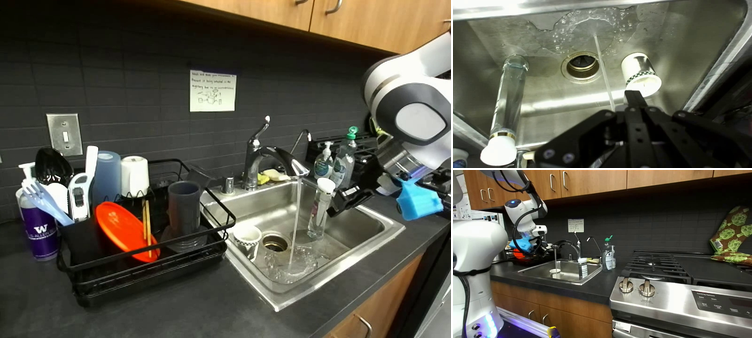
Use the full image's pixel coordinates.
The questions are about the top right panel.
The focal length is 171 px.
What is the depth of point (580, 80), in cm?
47.1
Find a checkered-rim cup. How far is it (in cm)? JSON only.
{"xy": [640, 67], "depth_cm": 39.7}
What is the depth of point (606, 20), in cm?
34.3
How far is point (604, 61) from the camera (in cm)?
43.0
